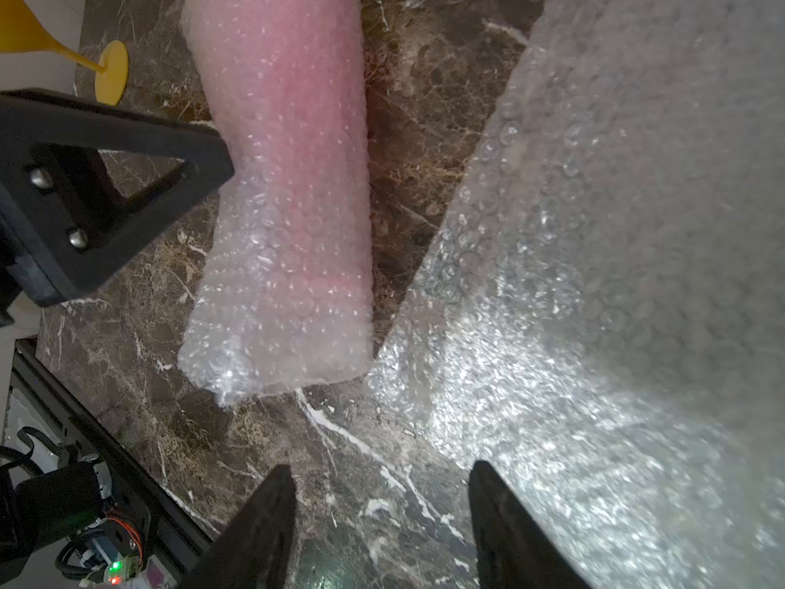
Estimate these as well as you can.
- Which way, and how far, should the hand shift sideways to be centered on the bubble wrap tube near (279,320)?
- 50 mm to the left or so.
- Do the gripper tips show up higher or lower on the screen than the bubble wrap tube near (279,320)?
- The gripper tips are lower in the picture.
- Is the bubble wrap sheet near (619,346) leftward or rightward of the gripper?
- Right, judging by the image.
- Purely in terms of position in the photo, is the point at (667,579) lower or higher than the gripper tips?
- In the photo, the point at (667,579) appears lower than the gripper tips.
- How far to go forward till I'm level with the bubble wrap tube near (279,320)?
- 75 mm more.
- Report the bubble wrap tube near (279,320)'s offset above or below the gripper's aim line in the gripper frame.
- Go 5 mm up.
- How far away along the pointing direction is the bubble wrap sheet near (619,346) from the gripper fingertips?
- Around 60 mm to go.
